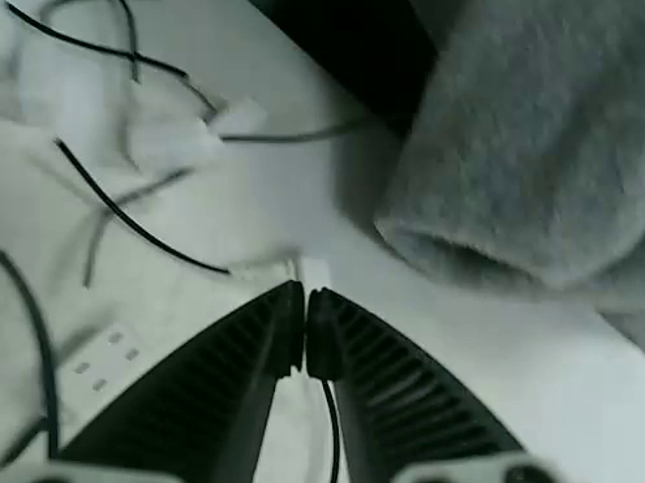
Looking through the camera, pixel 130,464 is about 83 millimeters away.
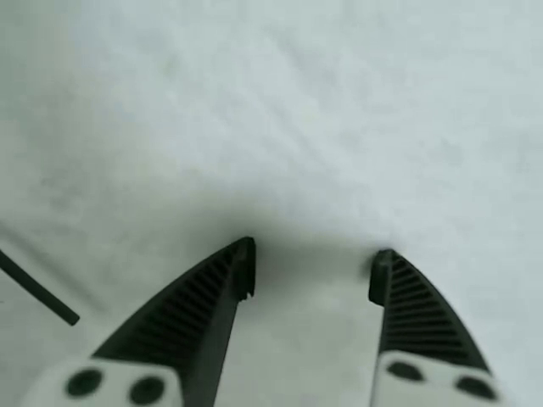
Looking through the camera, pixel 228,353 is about 147 millimeters away.
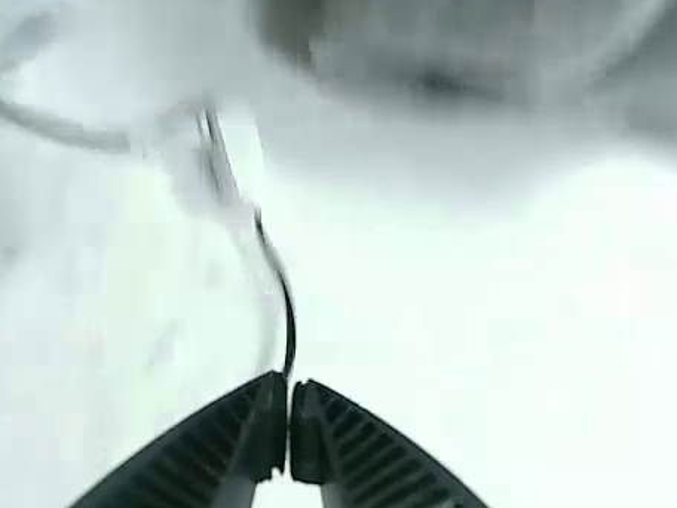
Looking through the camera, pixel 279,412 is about 120 millimeters away.
